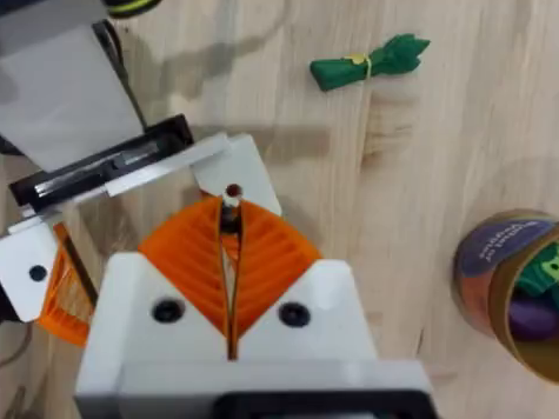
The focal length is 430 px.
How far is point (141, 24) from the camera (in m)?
0.407
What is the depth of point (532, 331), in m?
0.413
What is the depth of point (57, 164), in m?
0.221
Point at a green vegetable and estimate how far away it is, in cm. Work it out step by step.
Location: (372, 62)
Opposite edges: (315, 80), (429, 45)
Apparent size = √((429 − 315)² + (80 − 45)²) = 119 px
Real size ≈ 10.3 cm
Distance = focal length × real size / apparent size = 430 × 10.3 / 119 = 37.2 cm
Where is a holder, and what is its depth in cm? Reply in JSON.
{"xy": [499, 273], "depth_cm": 36.3}
